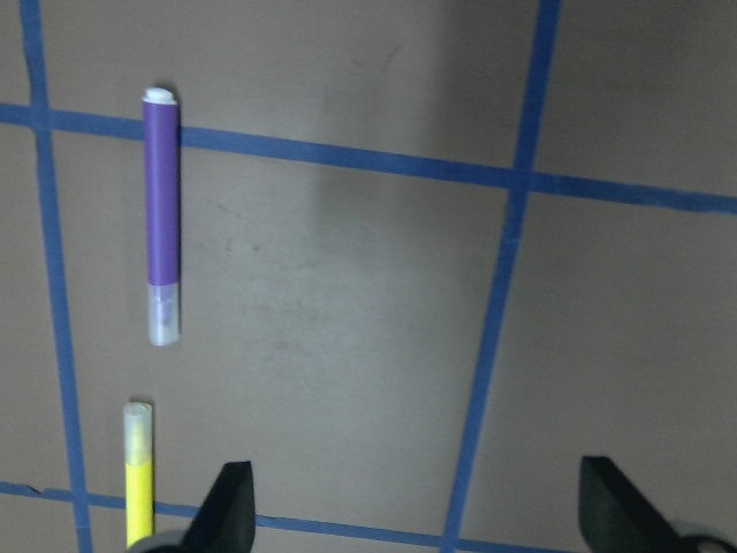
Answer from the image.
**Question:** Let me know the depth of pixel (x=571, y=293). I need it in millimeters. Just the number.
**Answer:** 290

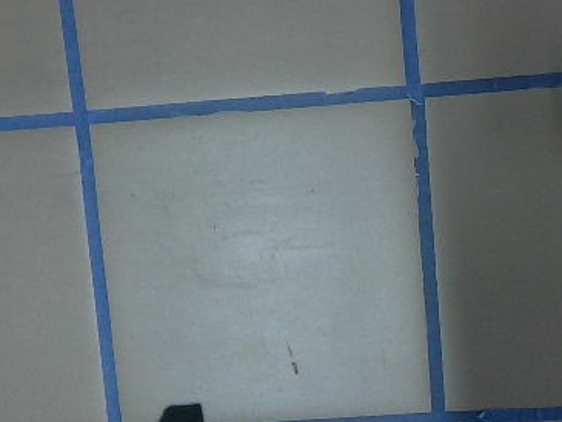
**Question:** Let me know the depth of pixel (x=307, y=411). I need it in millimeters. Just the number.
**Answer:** 541

